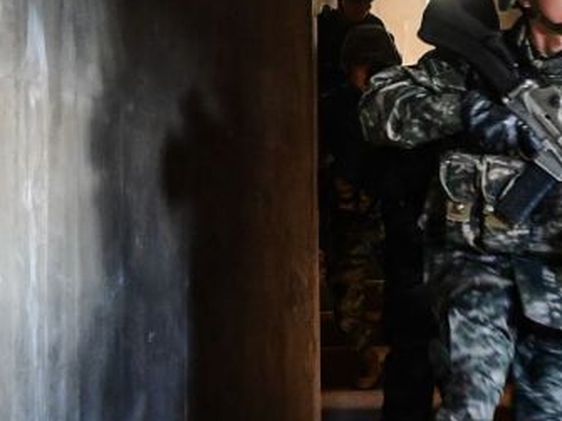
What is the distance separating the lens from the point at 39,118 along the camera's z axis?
10.8ft

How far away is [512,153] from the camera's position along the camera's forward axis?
3618 mm

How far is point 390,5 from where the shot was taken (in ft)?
42.8

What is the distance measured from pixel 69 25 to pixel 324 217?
3578 millimetres

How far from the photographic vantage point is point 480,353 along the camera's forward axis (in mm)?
3547

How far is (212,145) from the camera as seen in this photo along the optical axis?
14.8 feet

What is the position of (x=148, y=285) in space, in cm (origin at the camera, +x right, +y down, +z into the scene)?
(-39, 22, 399)

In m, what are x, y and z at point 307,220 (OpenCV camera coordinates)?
(0.11, 0.04, 5.74)

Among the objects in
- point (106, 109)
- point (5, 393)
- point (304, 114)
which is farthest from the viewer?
point (304, 114)

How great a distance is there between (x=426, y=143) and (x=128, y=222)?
920mm

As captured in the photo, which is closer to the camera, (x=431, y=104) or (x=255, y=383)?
(x=431, y=104)

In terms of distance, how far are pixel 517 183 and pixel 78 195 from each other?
45.1 inches

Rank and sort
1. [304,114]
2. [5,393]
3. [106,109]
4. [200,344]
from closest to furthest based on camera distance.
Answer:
[5,393]
[106,109]
[200,344]
[304,114]

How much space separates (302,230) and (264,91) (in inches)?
30.0

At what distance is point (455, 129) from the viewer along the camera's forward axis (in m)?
3.67

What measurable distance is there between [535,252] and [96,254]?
1.18 metres

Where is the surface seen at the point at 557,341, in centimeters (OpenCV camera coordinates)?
(76, 36, 368)

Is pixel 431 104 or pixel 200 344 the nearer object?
pixel 431 104

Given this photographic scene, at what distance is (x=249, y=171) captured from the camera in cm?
496

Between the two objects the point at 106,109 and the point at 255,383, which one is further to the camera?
the point at 255,383

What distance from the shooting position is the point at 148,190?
4.00 metres

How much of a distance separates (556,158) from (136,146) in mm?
1193

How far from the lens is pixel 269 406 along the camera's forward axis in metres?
5.13
